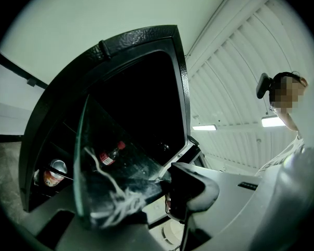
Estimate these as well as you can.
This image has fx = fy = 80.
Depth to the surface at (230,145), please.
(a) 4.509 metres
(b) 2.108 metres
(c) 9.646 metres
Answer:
b
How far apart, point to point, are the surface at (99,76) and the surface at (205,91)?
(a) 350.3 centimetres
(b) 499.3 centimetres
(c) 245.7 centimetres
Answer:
c
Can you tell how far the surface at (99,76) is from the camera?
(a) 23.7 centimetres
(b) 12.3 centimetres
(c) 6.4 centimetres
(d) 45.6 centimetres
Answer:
c
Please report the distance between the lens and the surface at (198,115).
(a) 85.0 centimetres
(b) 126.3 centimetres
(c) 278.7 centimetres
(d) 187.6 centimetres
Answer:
c
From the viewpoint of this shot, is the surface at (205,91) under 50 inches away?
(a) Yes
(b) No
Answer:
b
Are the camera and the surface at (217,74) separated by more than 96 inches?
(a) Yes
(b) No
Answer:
b
